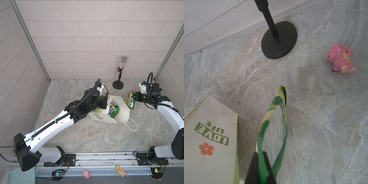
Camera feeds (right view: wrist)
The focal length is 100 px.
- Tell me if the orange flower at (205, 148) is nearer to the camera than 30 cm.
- Yes.
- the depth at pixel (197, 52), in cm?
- 52.8 cm.
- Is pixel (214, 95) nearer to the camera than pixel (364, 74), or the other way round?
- Pixel (364, 74).
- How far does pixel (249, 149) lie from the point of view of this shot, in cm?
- 27.9 cm.
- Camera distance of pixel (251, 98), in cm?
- 32.5 cm.
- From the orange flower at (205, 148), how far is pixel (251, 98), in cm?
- 18.6 cm.
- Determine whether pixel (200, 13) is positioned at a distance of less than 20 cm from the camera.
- No.
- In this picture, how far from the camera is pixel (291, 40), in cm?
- 31.7 cm.
